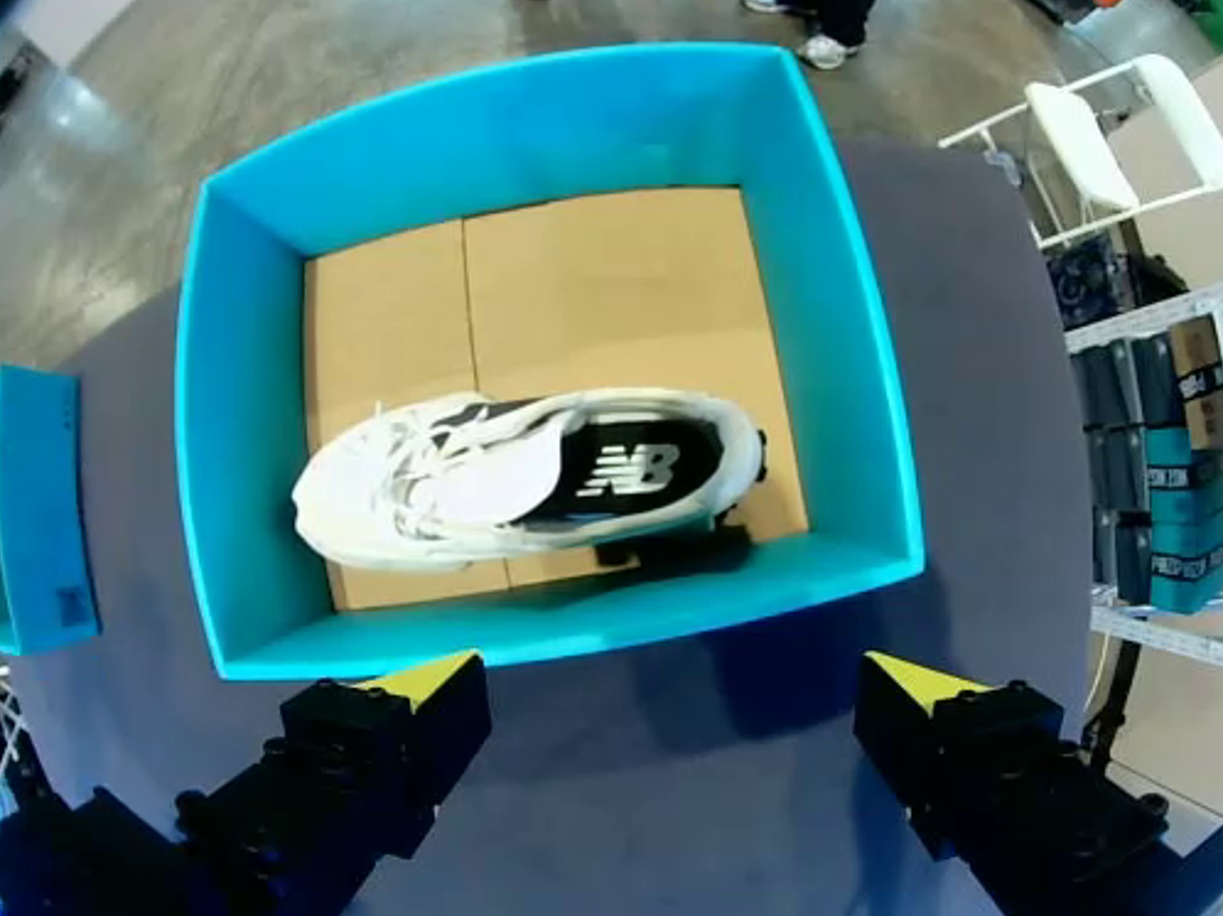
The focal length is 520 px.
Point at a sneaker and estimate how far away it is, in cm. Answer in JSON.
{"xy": [453, 482], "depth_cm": 23.9}
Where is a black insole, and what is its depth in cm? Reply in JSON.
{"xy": [622, 470], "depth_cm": 29.5}
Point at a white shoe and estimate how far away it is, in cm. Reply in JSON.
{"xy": [823, 52], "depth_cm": 114.5}
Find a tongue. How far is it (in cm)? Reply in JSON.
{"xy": [512, 477], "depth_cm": 22.5}
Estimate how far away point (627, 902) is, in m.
0.34
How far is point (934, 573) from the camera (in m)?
0.37
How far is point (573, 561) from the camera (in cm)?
34.0
